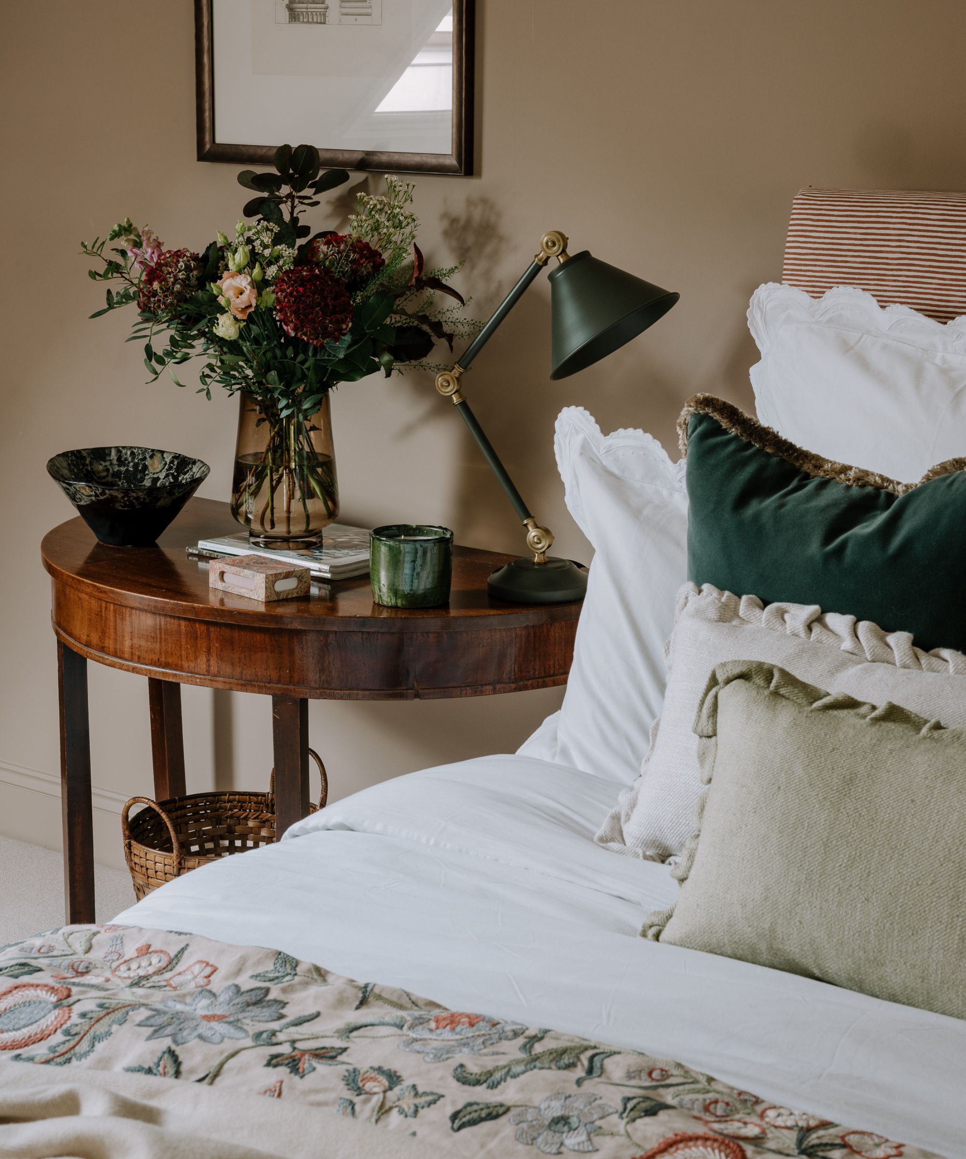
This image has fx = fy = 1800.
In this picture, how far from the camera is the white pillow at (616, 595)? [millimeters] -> 2143 mm
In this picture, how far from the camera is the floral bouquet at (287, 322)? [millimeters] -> 2409 mm
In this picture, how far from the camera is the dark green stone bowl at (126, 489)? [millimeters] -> 2615 mm
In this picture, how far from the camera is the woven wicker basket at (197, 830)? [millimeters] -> 2823 mm
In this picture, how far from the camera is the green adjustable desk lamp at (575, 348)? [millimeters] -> 2318 mm
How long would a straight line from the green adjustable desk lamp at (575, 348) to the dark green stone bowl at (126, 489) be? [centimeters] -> 72.3 cm
